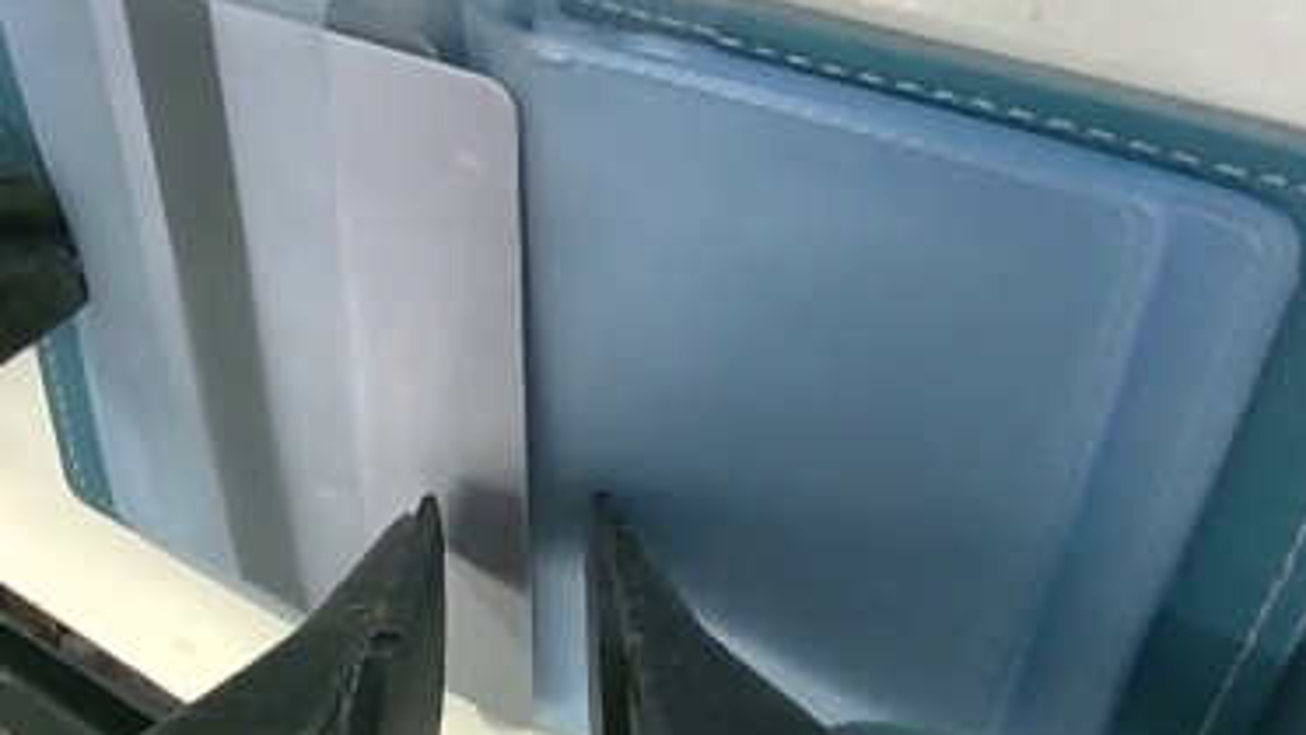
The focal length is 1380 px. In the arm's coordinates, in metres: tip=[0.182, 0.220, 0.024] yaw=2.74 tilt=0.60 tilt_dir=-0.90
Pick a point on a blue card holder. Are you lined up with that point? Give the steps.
Blue card holder: pixel (1241, 673)
Where the gripper would land if lowered vertically: (536, 521)
Error right in the picture ≈ 0.071 m
Error up in the picture ≈ 0.010 m (as if seen from straight overhead; perspective puts the point's pixel below the landing spot)
Picture right, in the arm's axes = (cos(yaw), sin(yaw)) = (cos(2.74), sin(2.74)) = (-0.920, 0.391)
Picture up, in the arm's axes = (-sin(yaw), cos(yaw)) = (-0.391, -0.920)
Move = error right × picture right + error up × picture up = 0.071 × (-0.920, 0.391) + 0.010 × (-0.391, -0.920) = (-0.069, 0.019) m
Target = tip + move = (0.182, 0.220) + (-0.069, 0.019) = (0.113, 0.239) m
Distance to move = √((-0.069)² + 0.019²) = 0.072 m
Lined up (within 0.02 m)? 0.072 ≥ 0.02, so no
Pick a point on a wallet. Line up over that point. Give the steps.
Wallet: pixel (992, 376)
Where the gripper would land if lowered vertically: (536, 521)
Error right in the picture ≈ 0.045 m
Error up in the picture ≈ 0.033 m
Picture right, in the arm's axes = (cos(yaw), sin(yaw)) = (cos(2.74), sin(2.74)) = (-0.920, 0.391)
Picture up, in the arm's axes = (-sin(yaw), cos(yaw)) = (-0.391, -0.920)
Move = error right × picture right + error up × picture up = 0.045 × (-0.920, 0.391) + 0.033 × (-0.391, -0.920) = (-0.054, -0.013) m
Target = tip + move = (0.182, 0.220) + (-0.054, -0.013) = (0.128, 0.207) m
Distance to move = √((-0.054)² + (-0.013)²) = 0.056 m
Lined up before the move (within 0.02 m)? 0.056 ≥ 0.02, so no
